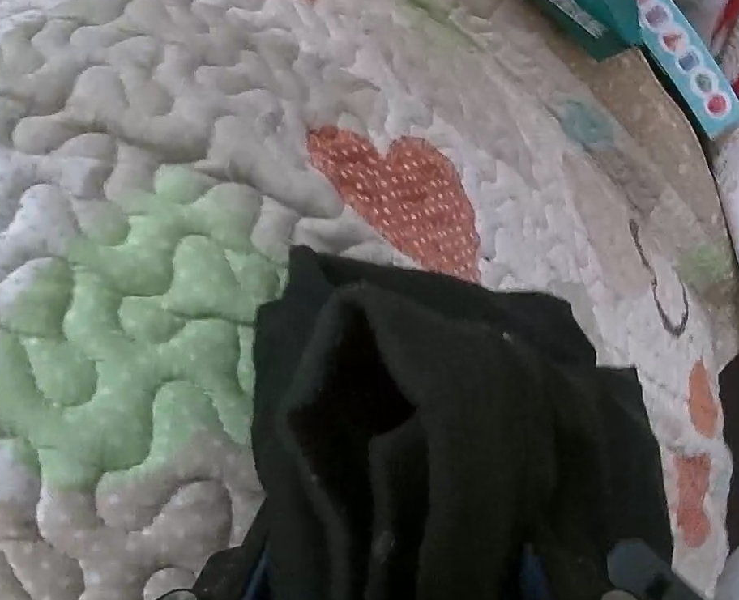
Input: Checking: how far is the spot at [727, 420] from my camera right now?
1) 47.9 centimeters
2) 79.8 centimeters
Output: 1) 47.9 centimeters
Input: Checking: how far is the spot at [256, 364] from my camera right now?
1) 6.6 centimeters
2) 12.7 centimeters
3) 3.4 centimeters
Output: 2) 12.7 centimeters
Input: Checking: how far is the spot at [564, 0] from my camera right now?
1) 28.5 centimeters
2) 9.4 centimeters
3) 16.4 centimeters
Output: 1) 28.5 centimeters
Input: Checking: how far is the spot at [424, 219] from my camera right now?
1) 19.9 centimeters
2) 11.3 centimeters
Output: 1) 19.9 centimeters
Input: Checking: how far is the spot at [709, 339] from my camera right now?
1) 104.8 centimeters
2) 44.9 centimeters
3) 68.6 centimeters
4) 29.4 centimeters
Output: 2) 44.9 centimeters
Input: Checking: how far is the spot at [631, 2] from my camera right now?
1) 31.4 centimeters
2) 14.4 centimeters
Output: 1) 31.4 centimeters
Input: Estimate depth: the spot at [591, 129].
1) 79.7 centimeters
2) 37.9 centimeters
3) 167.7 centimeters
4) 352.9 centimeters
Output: 2) 37.9 centimeters
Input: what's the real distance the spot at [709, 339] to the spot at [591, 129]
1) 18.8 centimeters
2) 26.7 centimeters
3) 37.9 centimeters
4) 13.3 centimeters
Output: 2) 26.7 centimeters
